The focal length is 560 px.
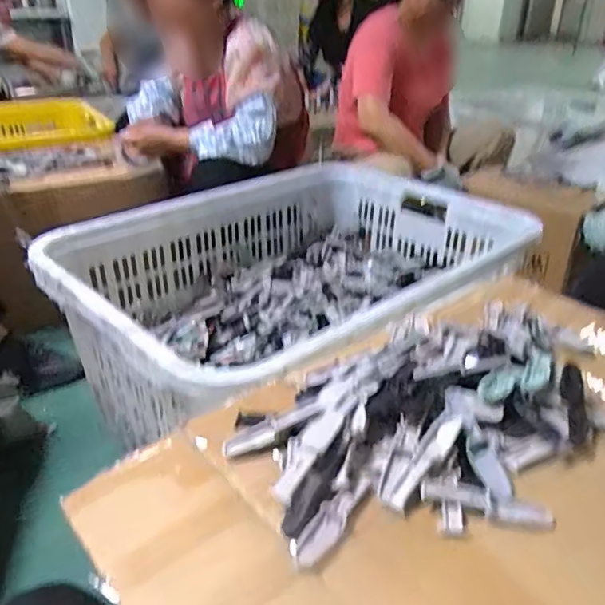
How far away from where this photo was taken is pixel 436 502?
45.8 cm

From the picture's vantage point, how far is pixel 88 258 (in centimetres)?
105.9

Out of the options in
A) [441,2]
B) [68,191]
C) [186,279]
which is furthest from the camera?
[441,2]

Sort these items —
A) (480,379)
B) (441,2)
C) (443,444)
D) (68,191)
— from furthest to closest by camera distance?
(441,2)
(68,191)
(480,379)
(443,444)

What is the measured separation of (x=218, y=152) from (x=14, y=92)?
5.672 ft

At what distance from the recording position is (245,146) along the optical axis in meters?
1.372

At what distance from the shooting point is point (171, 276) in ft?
3.807

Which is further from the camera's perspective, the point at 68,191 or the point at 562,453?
the point at 68,191

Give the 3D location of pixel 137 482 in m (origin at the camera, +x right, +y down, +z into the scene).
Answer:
(-0.143, 0.157, 0.487)

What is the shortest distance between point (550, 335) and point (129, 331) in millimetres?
538

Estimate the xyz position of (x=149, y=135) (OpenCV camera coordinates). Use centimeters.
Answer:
(-35.3, -38.6, 129.3)

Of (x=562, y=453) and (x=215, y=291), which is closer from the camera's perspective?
(x=562, y=453)

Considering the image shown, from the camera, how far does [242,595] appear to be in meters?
0.393

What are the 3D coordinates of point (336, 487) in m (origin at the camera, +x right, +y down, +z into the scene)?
(0.028, 0.151, 0.459)

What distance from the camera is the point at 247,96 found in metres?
1.318

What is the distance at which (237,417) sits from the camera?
54.4 centimetres

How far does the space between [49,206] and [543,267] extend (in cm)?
127.4

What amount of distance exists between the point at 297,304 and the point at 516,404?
666 mm

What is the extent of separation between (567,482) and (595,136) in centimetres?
144.0

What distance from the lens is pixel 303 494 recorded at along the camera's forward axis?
1.477 ft

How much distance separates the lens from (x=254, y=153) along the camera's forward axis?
55.29 inches

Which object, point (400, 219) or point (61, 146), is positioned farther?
point (61, 146)

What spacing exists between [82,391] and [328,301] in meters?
0.580
